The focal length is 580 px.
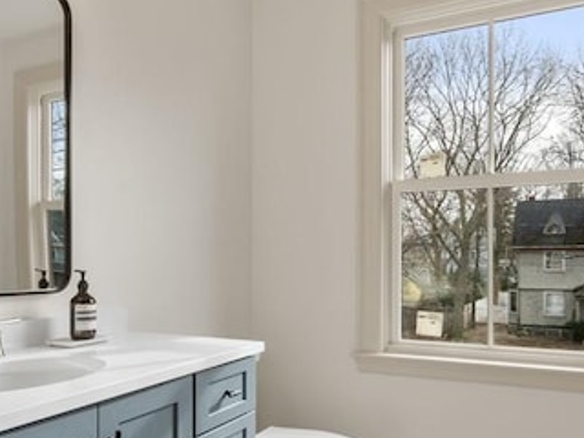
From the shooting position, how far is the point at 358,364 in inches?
99.0

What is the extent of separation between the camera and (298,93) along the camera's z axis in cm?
275

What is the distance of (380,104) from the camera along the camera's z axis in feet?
8.40

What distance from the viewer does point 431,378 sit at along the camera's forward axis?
237 centimetres

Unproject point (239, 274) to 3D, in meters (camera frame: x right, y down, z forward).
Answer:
(-0.24, 0.27, 2.72)

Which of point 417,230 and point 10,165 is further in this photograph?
point 417,230

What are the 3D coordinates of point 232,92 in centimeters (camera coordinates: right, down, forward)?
(-27, -58, 274)

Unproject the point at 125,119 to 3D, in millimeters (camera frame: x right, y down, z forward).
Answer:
(-597, -350, 2115)

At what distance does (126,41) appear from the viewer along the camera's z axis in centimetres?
214

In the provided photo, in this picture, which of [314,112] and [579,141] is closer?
[579,141]

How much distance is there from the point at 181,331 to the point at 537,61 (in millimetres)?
1817

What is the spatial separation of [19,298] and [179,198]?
806 mm

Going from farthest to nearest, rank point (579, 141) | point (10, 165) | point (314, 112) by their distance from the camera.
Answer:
point (314, 112) > point (579, 141) > point (10, 165)

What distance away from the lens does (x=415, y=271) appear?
2.55m

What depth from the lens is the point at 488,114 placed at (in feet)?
8.05

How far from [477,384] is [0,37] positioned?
2.06m

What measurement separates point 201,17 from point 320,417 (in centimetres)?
184

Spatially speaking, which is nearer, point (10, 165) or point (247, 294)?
point (10, 165)

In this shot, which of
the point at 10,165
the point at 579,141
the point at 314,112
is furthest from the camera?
the point at 314,112

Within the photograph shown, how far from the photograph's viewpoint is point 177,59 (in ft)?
7.87

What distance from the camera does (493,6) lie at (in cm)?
243

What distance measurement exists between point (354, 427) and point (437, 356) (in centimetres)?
50

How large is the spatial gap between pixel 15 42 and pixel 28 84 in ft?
0.39
